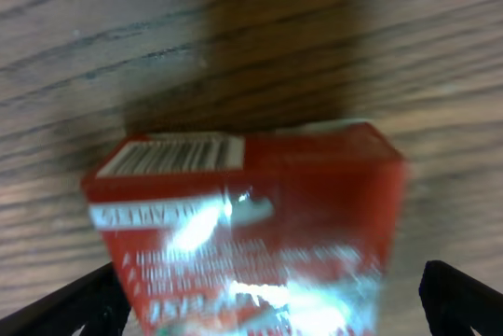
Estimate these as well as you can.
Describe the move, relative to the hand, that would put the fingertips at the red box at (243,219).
Left 0.6 cm, up 3.1 cm, back 1.4 cm.
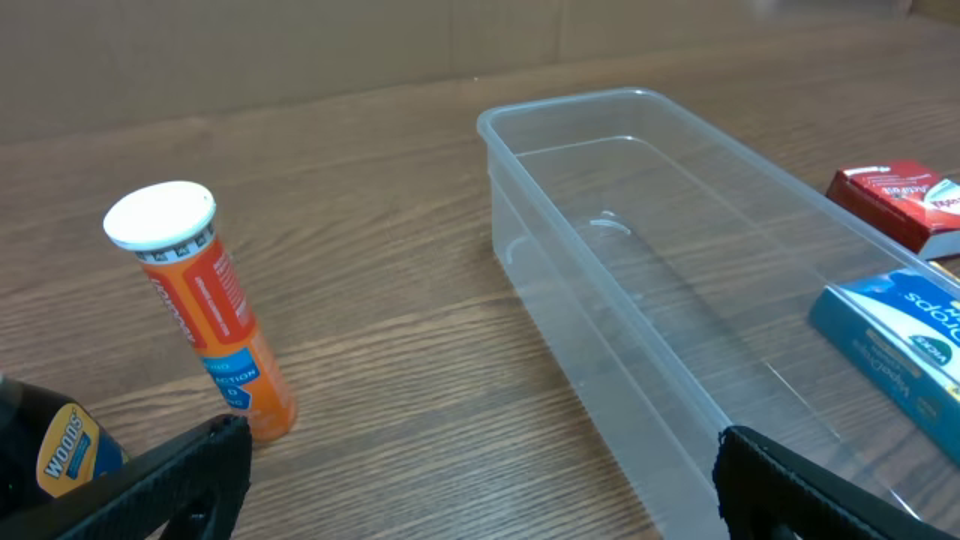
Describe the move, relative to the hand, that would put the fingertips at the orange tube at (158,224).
Left 10.7 cm, up 1.6 cm, forward 8.0 cm.
